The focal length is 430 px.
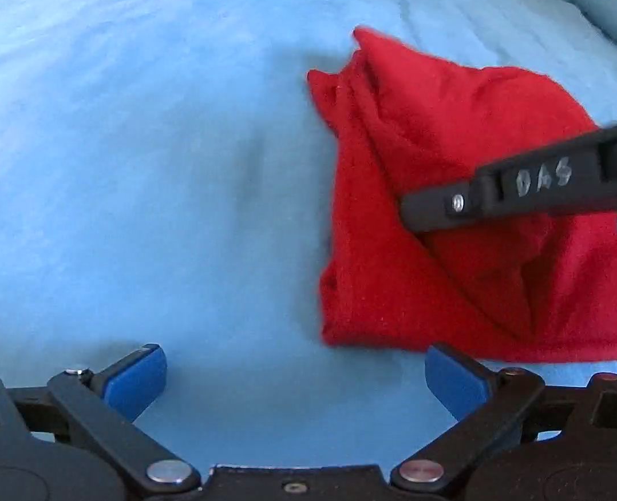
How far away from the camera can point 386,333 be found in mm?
158

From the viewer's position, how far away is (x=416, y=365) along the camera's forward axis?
15.7cm

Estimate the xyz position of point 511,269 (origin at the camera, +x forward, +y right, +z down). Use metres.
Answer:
(0.169, 0.089, 0.009)

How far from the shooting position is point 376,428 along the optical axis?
0.138m

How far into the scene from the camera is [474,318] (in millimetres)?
173

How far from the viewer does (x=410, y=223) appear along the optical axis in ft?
0.603

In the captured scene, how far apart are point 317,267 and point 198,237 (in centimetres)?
5.2

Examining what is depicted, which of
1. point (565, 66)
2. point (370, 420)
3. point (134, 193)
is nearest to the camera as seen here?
point (370, 420)

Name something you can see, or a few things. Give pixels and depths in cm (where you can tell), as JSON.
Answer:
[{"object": "red garment", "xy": [444, 175]}, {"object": "blue bedspread", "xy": [101, 141], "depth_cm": 19.7}]

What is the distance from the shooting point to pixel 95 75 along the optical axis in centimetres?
23.7

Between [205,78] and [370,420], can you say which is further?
[205,78]

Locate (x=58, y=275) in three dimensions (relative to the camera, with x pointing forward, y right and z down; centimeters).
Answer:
(14.4, -9.9, 1.0)

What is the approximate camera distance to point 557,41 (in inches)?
21.18

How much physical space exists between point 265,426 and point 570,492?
0.338ft

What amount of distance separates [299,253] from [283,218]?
0.78 inches

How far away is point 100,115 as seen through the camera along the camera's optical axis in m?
0.211

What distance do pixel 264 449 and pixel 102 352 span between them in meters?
0.065

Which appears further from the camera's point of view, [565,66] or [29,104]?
[565,66]
